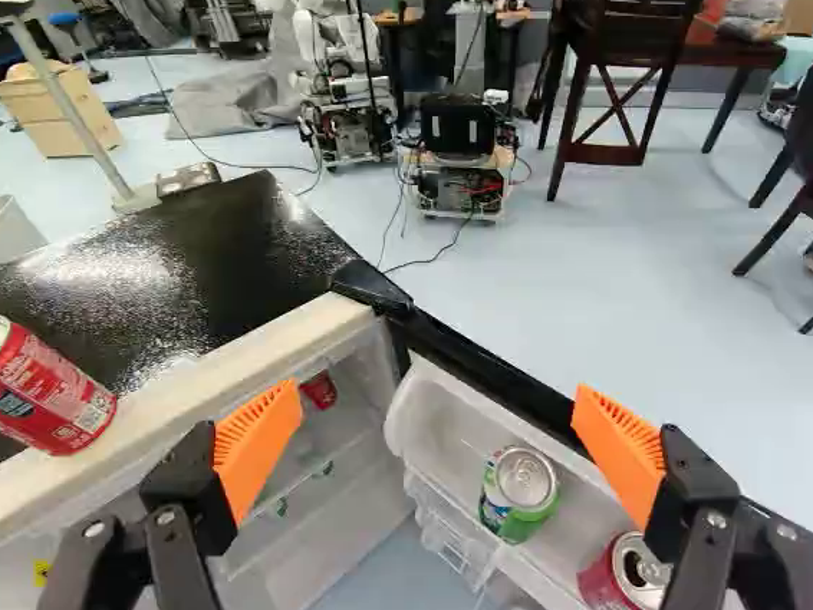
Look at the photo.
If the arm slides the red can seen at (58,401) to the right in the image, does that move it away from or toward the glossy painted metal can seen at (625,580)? toward
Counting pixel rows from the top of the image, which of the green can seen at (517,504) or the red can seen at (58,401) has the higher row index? the green can
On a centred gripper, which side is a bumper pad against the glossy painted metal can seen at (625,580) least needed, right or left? left
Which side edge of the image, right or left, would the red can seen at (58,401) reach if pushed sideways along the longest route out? right
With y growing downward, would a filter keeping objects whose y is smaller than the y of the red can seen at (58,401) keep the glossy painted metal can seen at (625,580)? no
